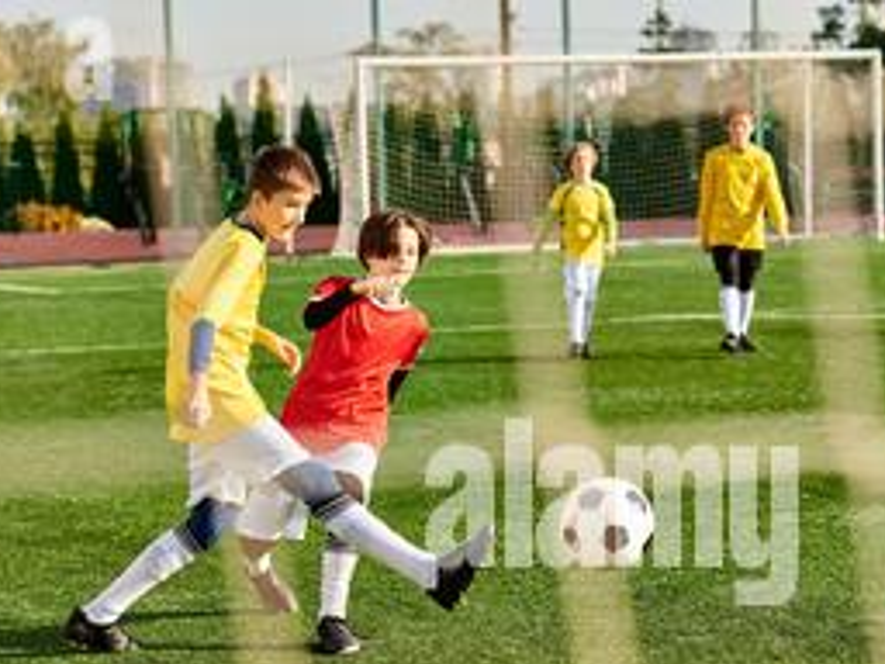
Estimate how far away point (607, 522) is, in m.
8.617
